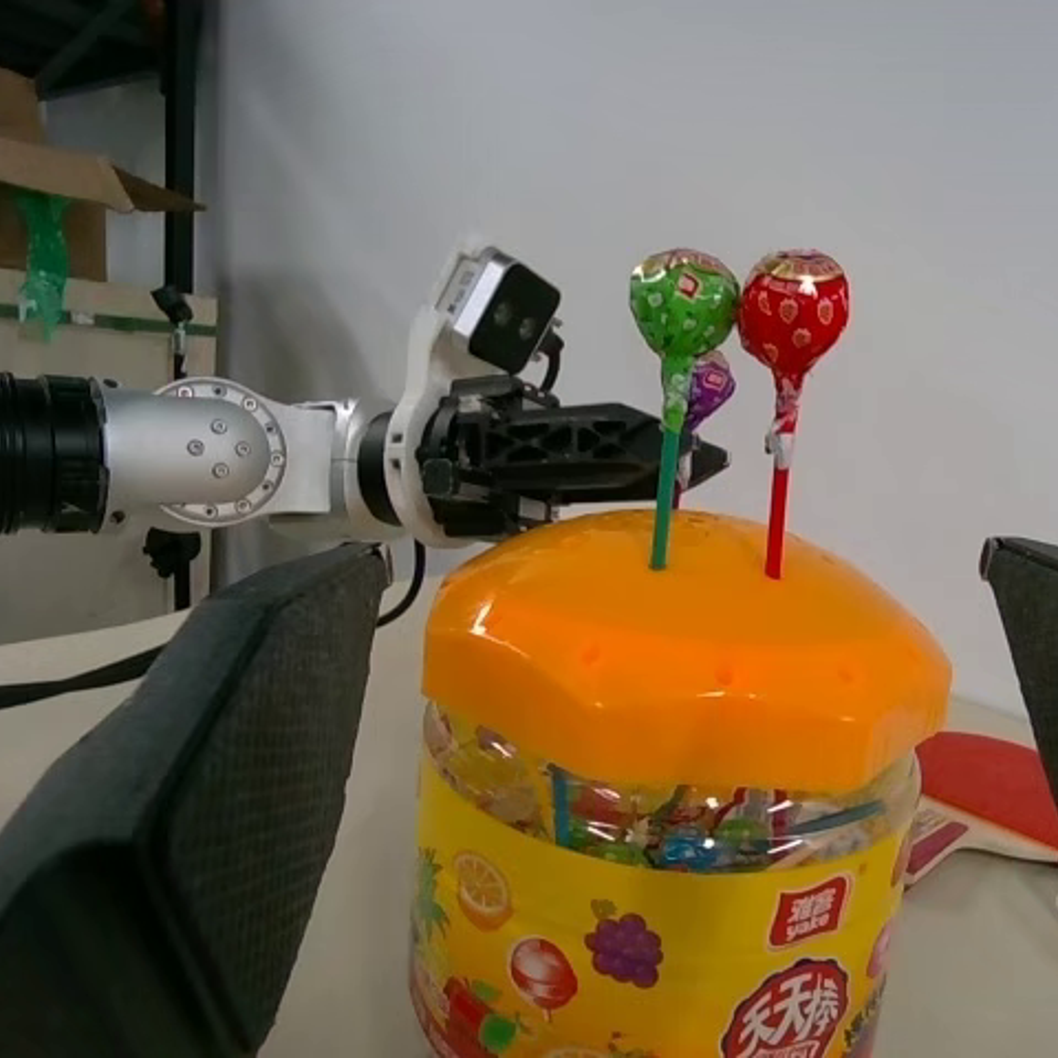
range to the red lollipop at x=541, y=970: 21.5 cm.
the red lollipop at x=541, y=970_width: 1.8 cm.
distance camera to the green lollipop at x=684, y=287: 19.3 cm.
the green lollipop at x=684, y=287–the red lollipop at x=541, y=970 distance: 17.1 cm.
